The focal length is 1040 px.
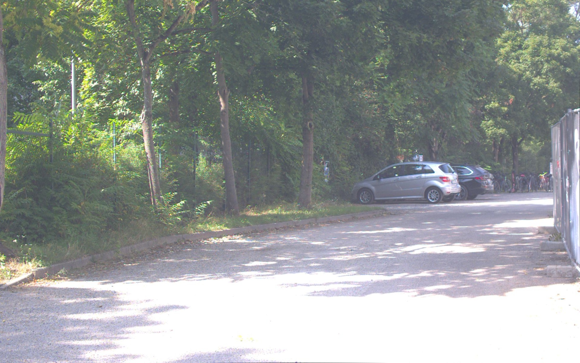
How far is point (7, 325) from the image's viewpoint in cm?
983

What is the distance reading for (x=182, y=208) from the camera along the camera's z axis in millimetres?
19294

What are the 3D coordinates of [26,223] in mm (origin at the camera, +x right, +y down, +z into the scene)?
(-3784, 658, 14977)

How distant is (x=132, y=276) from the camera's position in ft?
44.6

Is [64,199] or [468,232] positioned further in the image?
[468,232]

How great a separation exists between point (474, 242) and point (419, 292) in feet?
20.7

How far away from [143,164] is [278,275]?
7423 mm

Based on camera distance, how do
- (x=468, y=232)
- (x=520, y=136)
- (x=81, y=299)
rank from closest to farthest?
(x=81, y=299)
(x=468, y=232)
(x=520, y=136)

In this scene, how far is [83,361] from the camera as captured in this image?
26.7 ft

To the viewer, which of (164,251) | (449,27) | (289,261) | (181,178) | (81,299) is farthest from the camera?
(449,27)

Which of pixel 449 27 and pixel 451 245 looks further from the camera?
pixel 449 27

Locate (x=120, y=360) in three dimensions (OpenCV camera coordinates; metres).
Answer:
(-1.32, 1.43, 8.19)

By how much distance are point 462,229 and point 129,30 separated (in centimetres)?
779

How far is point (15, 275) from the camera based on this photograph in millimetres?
12549

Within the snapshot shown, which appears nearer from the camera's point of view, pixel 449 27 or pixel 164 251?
pixel 164 251

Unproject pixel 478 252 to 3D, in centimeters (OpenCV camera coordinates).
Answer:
(296, 115, 1610)

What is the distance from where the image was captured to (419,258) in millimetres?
15539

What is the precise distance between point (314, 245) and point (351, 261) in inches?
111

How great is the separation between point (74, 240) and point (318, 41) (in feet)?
38.5

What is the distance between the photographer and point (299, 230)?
21880mm

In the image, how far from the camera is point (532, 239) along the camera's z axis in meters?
18.3

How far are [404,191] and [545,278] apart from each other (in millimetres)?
26903

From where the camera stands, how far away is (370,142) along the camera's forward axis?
44564 millimetres
